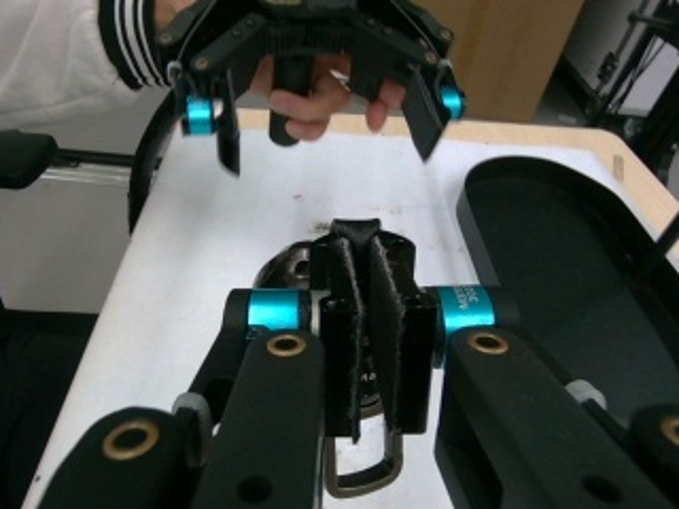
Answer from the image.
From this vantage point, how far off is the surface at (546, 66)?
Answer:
About 1998 mm.
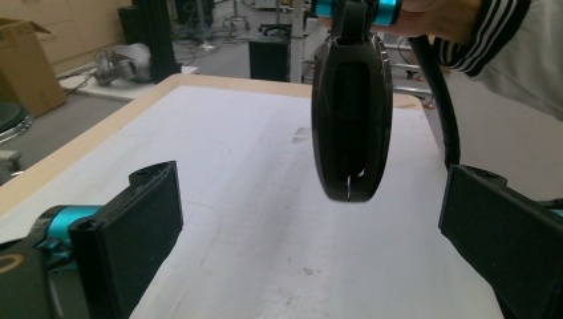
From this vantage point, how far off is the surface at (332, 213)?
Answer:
About 326 mm.
